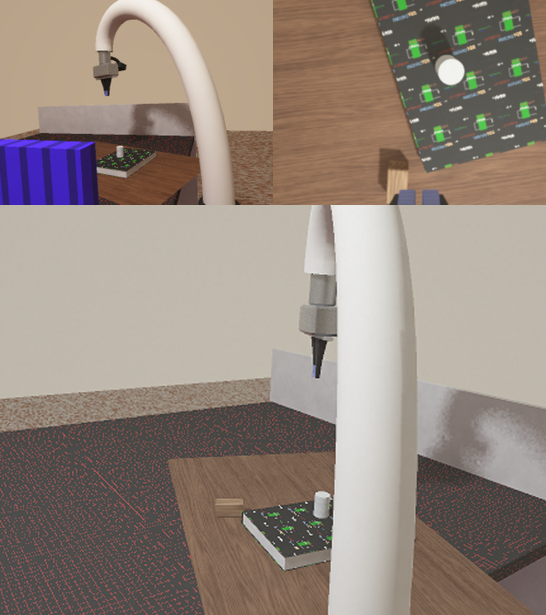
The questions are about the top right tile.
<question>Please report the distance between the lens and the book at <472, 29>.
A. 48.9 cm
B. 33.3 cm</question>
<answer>B</answer>
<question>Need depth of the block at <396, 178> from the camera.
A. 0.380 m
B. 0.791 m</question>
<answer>A</answer>
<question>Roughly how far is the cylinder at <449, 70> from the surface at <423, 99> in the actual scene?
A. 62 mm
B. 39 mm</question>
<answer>A</answer>
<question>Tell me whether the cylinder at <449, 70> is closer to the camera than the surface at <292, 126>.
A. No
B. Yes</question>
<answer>B</answer>
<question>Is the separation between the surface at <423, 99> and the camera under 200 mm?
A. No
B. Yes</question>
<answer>A</answer>
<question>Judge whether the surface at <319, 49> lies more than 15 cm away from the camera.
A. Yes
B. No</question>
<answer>A</answer>
